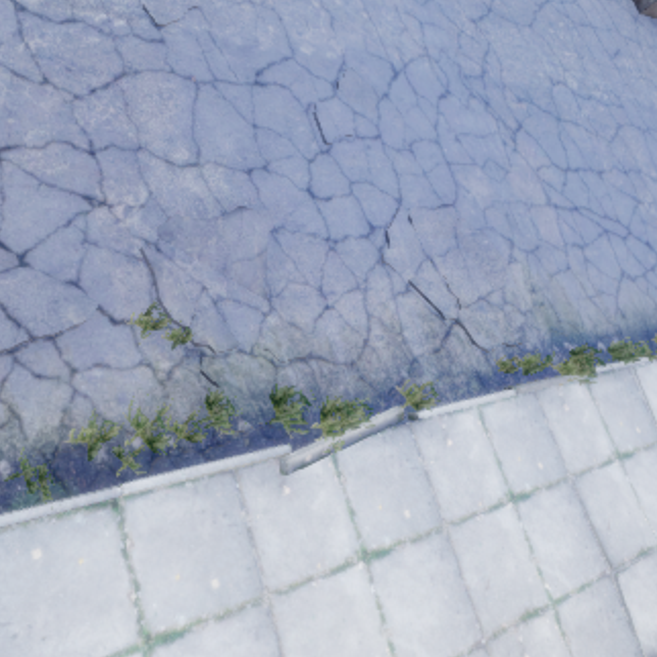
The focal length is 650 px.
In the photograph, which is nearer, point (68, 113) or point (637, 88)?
point (68, 113)

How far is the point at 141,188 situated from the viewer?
5809mm

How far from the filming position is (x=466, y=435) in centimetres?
700

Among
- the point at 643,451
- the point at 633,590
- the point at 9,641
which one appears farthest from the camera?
the point at 643,451

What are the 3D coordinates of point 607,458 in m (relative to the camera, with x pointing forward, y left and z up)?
(8.15, -3.21, -1.48)

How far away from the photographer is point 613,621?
7.22m

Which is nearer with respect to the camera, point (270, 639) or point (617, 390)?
point (270, 639)

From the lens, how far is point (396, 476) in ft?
20.7

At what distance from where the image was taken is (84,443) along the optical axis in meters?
4.78

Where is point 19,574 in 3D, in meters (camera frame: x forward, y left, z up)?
(4.27, 2.06, -1.62)

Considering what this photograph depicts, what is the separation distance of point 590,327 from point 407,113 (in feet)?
12.1

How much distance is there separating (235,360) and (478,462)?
2.84m

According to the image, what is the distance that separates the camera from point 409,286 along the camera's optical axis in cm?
732

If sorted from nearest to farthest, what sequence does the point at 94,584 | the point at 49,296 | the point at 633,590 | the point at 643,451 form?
the point at 94,584 → the point at 49,296 → the point at 633,590 → the point at 643,451

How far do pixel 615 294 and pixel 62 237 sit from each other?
7.59m

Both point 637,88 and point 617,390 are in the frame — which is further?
point 637,88

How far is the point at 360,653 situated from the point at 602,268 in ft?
21.5

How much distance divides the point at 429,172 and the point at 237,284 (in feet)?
11.3

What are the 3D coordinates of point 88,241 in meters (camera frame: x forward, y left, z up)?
(5.34, 2.05, 0.74)

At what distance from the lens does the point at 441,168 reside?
8446 mm

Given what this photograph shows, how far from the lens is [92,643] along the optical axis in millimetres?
4392

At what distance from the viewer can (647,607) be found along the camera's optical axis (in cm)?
754

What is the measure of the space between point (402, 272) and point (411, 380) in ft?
4.13
